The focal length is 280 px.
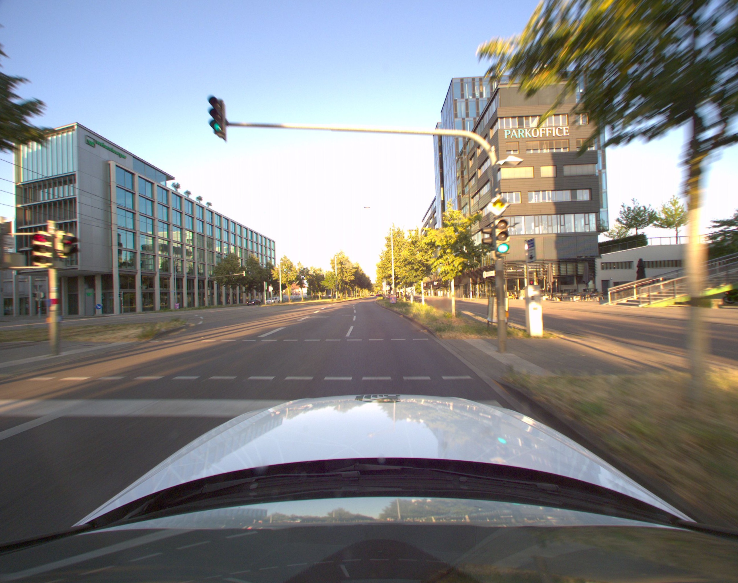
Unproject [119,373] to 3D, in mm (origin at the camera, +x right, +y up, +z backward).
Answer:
(-5020, -1635, -5443)

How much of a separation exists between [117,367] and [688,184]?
9863 millimetres

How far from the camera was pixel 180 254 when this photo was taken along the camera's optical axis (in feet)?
199

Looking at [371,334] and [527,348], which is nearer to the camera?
[527,348]

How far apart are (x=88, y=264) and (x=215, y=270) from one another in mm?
19264

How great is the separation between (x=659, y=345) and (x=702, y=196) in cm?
658

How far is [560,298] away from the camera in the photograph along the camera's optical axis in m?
27.2

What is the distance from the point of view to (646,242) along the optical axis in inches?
1414

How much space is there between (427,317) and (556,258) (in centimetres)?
3058

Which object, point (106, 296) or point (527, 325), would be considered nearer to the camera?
point (527, 325)

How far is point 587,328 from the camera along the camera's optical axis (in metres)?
10.8

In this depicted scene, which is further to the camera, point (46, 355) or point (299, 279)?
point (299, 279)

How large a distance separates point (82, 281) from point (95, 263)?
8.50m

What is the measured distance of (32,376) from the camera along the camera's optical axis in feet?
17.6

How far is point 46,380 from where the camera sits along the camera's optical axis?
506 centimetres

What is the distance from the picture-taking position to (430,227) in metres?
13.1

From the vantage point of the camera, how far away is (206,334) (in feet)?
36.1

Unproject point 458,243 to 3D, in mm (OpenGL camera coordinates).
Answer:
(3500, 1893, -11490)

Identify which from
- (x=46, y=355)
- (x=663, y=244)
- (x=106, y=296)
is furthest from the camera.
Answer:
(x=106, y=296)

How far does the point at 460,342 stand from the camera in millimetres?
8128

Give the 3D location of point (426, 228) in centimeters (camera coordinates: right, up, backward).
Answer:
(251, 289, -1315)

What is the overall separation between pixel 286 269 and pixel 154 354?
54108mm

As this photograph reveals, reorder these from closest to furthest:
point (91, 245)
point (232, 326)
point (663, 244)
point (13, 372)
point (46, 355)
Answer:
point (13, 372)
point (46, 355)
point (232, 326)
point (663, 244)
point (91, 245)
